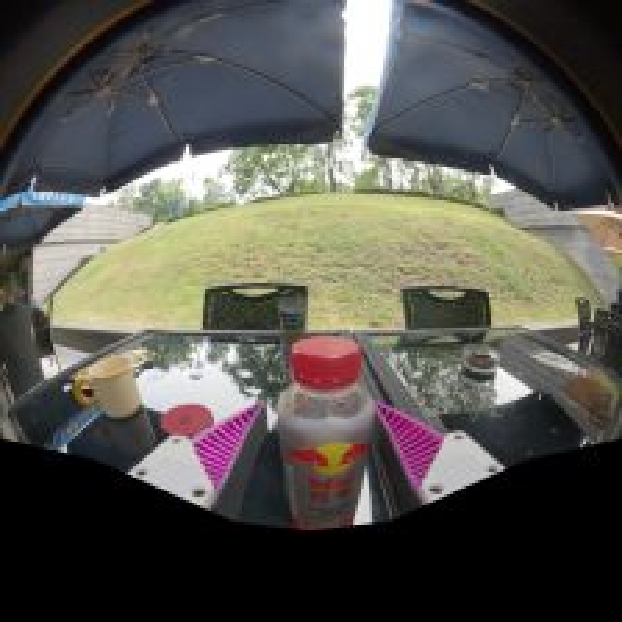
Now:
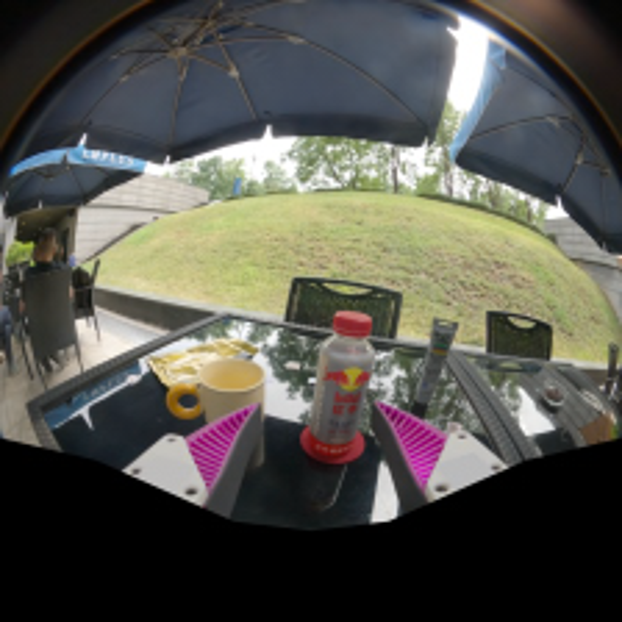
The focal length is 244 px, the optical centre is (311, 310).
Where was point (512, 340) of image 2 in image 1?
[438, 312]
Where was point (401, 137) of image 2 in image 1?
[312, 136]
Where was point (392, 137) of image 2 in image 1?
[304, 137]
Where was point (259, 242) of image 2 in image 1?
[197, 260]
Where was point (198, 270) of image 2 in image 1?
[143, 296]
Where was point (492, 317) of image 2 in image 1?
[409, 293]
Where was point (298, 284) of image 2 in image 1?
[211, 294]
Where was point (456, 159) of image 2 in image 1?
[369, 147]
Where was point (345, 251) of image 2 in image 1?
[281, 256]
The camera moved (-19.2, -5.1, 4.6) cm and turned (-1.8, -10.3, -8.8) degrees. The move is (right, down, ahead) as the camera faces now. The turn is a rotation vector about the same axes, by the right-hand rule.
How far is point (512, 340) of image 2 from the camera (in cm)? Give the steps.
In image 1: (438, 312)
Lens distortion: too large to triangulate
Depth by eye ≈ 76.1 cm
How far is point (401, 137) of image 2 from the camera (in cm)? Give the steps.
In image 1: (312, 136)
Lens distortion: too large to triangulate
Depth by eye ≈ 131.1 cm
